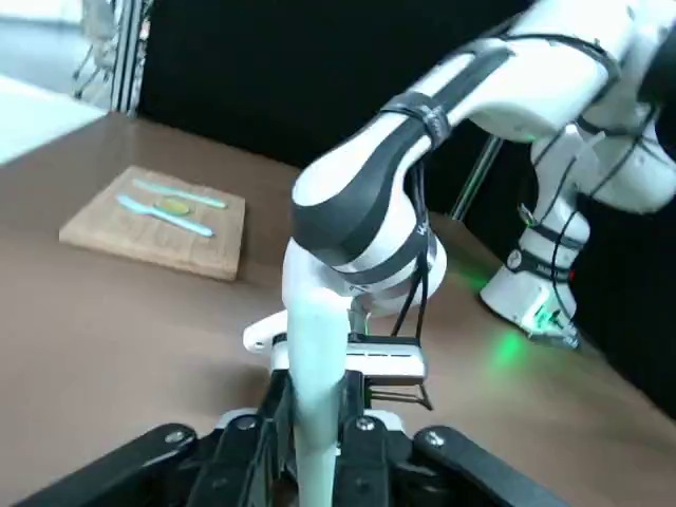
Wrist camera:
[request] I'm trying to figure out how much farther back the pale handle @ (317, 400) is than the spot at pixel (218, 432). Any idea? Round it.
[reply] 0.03 m
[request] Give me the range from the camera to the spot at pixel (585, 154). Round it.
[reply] 0.68 m
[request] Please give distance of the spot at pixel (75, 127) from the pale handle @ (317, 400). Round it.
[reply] 1.06 m
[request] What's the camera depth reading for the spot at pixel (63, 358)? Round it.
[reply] 0.39 m
